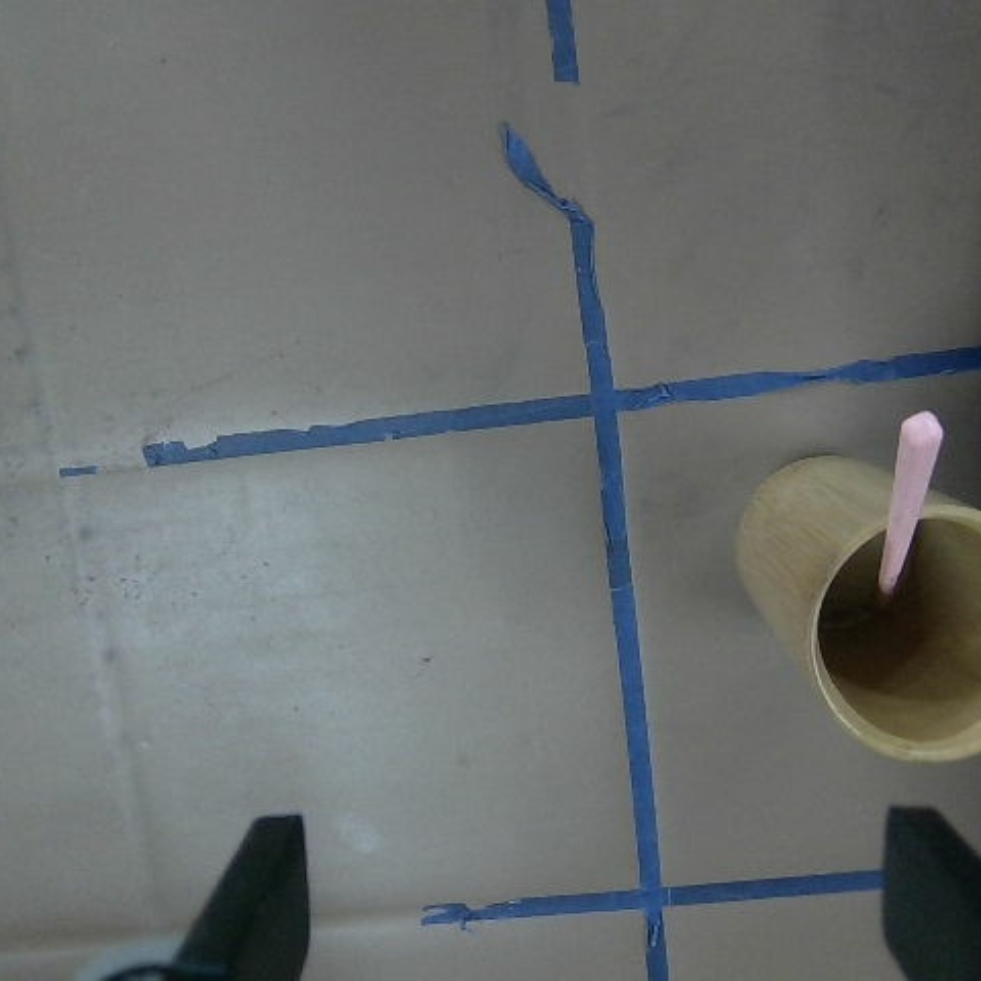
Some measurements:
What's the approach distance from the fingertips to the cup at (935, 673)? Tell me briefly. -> 183 millimeters from the fingertips.
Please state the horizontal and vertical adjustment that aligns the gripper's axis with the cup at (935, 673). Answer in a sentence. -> Move the gripper 139 millimeters right and 25 millimeters down.
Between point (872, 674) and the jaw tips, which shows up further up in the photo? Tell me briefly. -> Point (872, 674) is further up in the photo.
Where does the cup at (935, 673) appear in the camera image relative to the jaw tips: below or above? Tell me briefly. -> In the camera image, the cup at (935, 673) is above the jaw tips.
